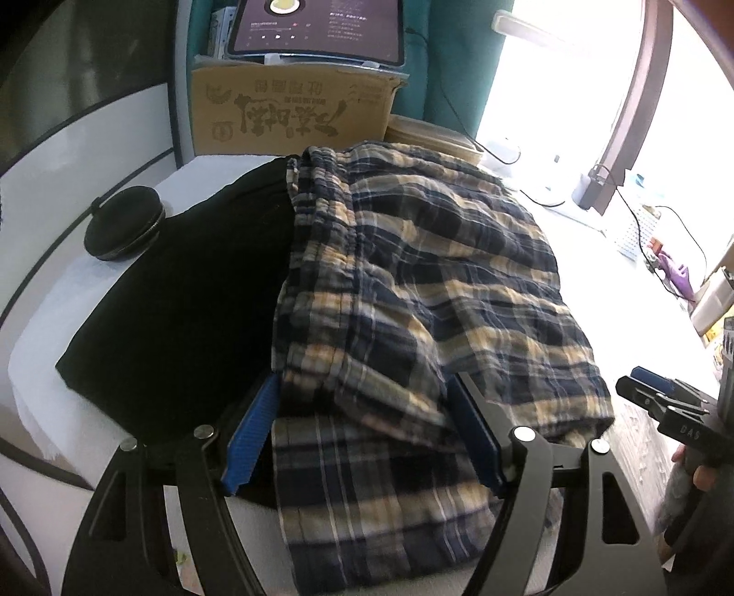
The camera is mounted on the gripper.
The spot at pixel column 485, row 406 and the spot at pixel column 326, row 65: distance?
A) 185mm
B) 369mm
B

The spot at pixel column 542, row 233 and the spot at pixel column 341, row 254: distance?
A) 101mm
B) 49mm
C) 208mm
C

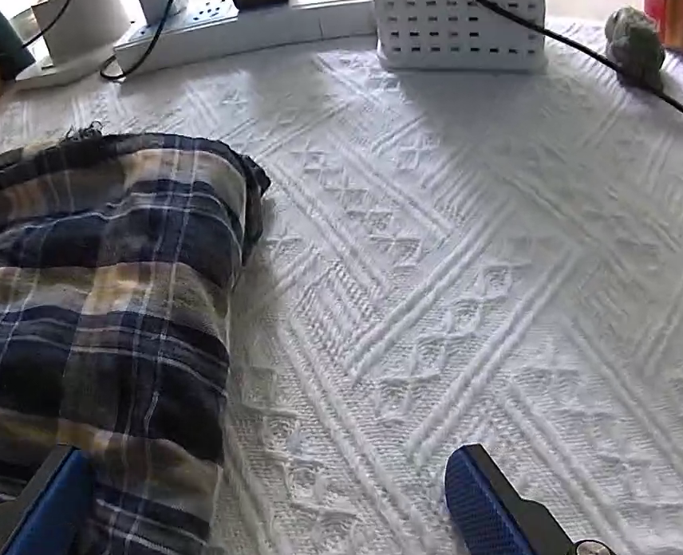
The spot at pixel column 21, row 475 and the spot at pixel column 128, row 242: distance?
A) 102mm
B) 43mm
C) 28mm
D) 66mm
D

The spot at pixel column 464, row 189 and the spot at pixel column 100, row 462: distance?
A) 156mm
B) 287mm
A

